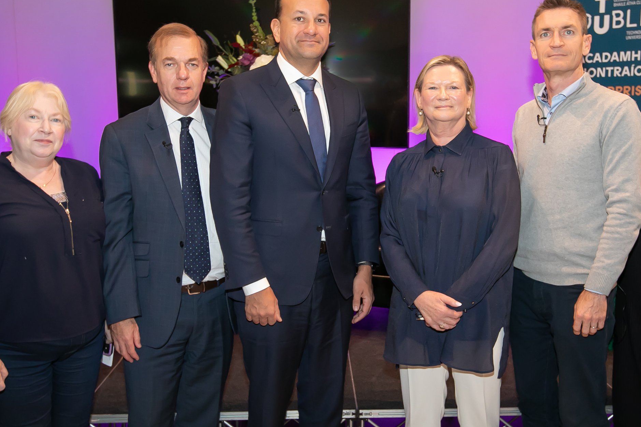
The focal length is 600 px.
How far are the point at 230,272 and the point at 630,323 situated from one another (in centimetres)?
149

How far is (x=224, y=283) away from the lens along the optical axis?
2331 millimetres

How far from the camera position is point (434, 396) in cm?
219

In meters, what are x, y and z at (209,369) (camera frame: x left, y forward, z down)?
(0.42, 2.34, 0.60)

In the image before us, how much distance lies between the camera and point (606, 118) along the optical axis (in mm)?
2108

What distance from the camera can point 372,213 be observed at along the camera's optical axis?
245 cm

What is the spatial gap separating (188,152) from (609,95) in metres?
1.55

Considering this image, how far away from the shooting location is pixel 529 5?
540 cm

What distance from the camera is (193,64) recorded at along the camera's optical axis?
225 cm

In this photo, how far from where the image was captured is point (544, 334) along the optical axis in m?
2.32

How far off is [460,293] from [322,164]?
2.24 feet

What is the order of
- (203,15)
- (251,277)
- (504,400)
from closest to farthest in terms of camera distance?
1. (251,277)
2. (504,400)
3. (203,15)

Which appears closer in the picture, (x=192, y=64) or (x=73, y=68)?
(x=192, y=64)

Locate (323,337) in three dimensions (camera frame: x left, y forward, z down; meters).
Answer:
(-0.01, 2.30, 0.47)

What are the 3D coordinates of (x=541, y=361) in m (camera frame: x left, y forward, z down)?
(-0.88, 2.34, 0.59)

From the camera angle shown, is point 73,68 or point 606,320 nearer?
point 606,320

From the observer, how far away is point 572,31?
2.20m

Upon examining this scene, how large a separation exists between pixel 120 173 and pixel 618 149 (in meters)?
1.75

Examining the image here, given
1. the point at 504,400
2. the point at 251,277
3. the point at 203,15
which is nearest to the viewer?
the point at 251,277

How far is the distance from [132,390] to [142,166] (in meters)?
0.81

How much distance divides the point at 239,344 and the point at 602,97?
8.69 ft

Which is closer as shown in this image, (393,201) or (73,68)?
(393,201)

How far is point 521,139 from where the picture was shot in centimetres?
235
